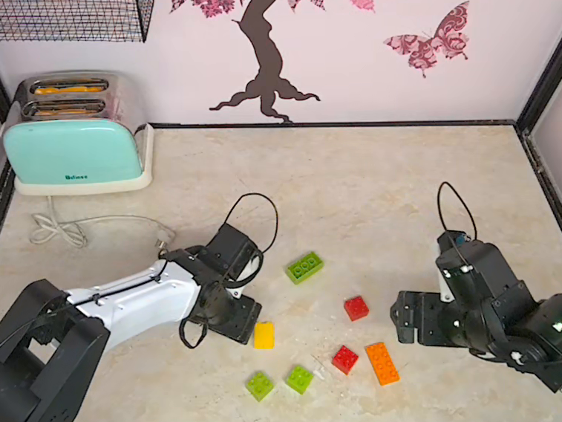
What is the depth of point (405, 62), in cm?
116.4
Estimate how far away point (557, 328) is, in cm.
51.3
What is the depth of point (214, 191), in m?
1.124
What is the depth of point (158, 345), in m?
0.915
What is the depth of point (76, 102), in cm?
103.3
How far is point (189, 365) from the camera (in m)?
0.891
